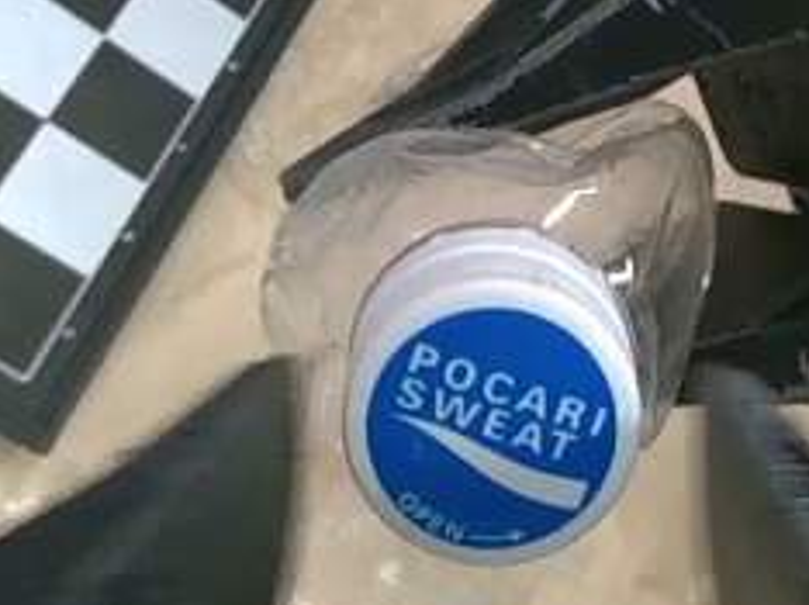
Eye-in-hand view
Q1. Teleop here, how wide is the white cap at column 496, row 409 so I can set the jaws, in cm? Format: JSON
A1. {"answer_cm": 2.9}

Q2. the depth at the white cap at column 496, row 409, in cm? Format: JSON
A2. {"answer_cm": 13.4}

